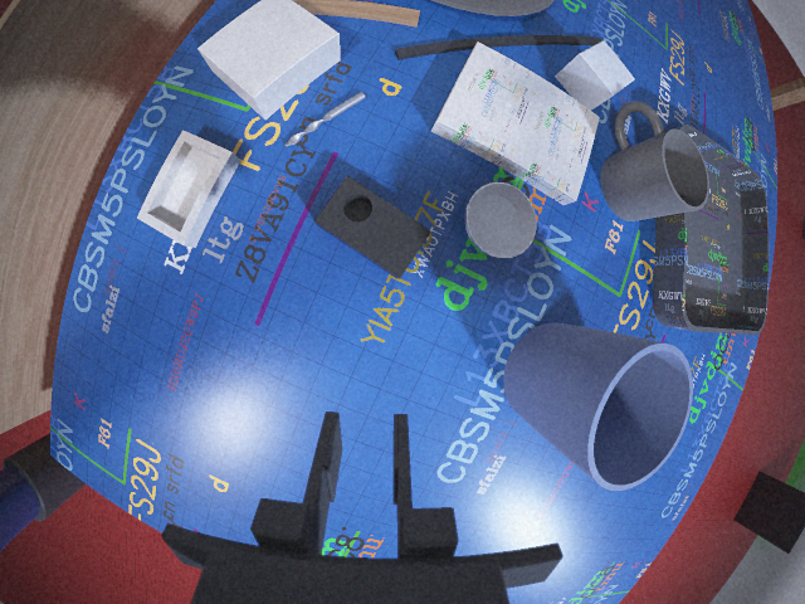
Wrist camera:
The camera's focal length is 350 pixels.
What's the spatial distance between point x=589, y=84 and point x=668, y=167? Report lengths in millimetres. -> 107 millimeters.
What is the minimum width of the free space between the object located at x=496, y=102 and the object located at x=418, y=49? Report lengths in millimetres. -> 6 millimeters.
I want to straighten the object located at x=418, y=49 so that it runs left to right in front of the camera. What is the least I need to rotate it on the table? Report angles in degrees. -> 19°.
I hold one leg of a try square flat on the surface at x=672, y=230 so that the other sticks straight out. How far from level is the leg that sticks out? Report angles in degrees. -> 0°.
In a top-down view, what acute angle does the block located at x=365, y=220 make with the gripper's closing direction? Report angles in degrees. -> 33°.
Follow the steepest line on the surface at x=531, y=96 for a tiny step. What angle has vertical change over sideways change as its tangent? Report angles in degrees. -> 0°.
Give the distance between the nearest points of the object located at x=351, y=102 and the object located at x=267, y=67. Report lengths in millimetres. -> 28 millimeters.
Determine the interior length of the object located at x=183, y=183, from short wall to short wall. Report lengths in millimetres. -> 60 millimeters.
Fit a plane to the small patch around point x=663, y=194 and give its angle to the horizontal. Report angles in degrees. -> 90°.
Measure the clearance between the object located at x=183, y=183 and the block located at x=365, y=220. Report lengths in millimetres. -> 81 millimeters.
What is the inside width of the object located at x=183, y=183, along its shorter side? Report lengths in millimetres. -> 36 millimeters.
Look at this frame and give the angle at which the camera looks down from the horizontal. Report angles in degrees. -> 82°.
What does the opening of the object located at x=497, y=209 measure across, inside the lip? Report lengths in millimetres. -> 54 millimeters.
